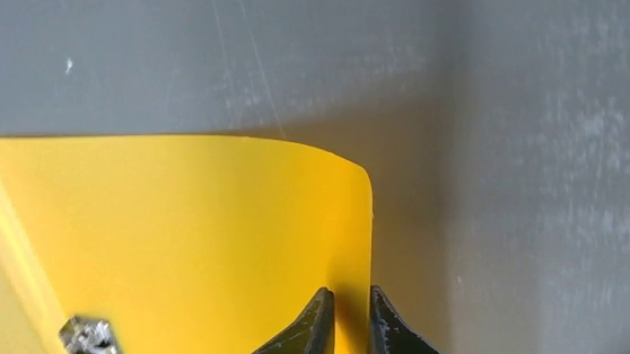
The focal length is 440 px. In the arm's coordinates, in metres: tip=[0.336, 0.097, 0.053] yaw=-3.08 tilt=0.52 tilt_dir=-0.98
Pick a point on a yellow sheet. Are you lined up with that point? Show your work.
Yellow sheet: pixel (197, 242)
Spot straight below the gripper: (368, 263)
Offset right in the image ≈ -0.083 m
Offset up in the image ≈ -0.006 m, after correcting for the viewing angle (in raw pixels, the point is above the landing spot)
Image right, in the arm's axes = (cos(yaw), sin(yaw)) = (cos(-3.08), sin(-3.08)) = (-0.998, -0.062)
Image up, in the arm's axes = (-sin(yaw), cos(yaw)) = (0.062, -0.998)
Move = offset right × image right + offset up × image up = -0.083 × (-0.998, -0.062) + (-0.006) × (0.062, -0.998) = (0.082, 0.011) m
Goal = tip + move = (0.336, 0.097) + (0.082, 0.011) = (0.418, 0.108) m
Length of the move = √(0.082² + 0.011²) = 0.083 m
Lined up (within 0.02 m)? 0.083 ≥ 0.02, so no
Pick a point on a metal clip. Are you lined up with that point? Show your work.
Metal clip: pixel (88, 339)
Spot straight below the gripper: (368, 263)
Offset right in the image ≈ -0.167 m
Offset up in the image ≈ -0.081 m
Image right, in the arm's axes = (cos(yaw), sin(yaw)) = (cos(-3.08), sin(-3.08)) = (-0.998, -0.062)
Image up, in the arm's axes = (-sin(yaw), cos(yaw)) = (0.062, -0.998)
Move = offset right × image right + offset up × image up = -0.167 × (-0.998, -0.062) + (-0.081) × (0.062, -0.998) = (0.162, 0.091) m
Goal = tip + move = (0.336, 0.097) + (0.162, 0.091) = (0.498, 0.188) m
Length of the move = √(0.162² + 0.091²) = 0.186 m
Lined up (within 0.02 m)? 0.186 ≥ 0.02, so no
